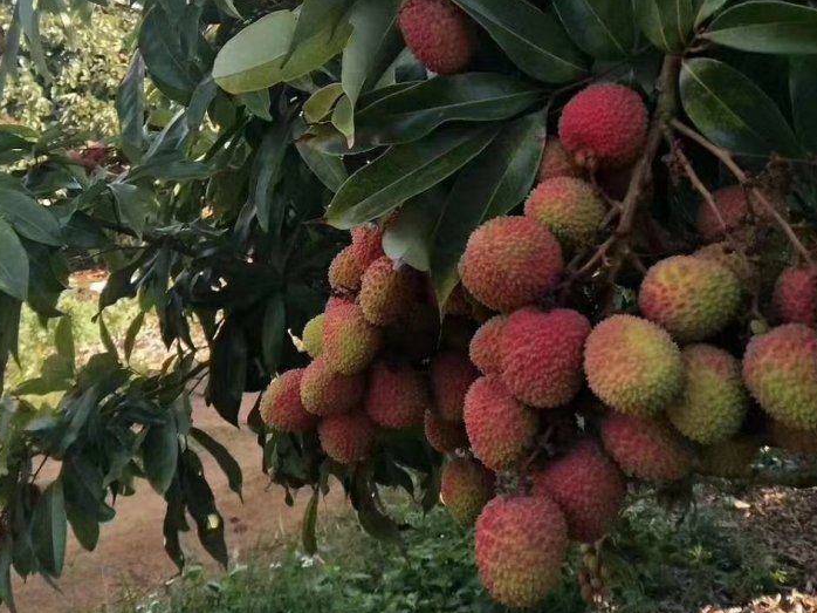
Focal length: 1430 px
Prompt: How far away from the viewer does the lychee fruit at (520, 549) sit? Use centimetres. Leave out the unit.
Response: 50.4

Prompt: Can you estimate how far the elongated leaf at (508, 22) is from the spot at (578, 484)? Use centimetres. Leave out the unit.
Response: 17.5

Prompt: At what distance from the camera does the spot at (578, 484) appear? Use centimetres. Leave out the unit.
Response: 50.9

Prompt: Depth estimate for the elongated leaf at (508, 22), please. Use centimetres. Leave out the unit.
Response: 55.7

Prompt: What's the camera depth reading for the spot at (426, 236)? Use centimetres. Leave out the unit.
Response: 57.2

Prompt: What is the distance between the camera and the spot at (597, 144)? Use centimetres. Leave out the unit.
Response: 52.7

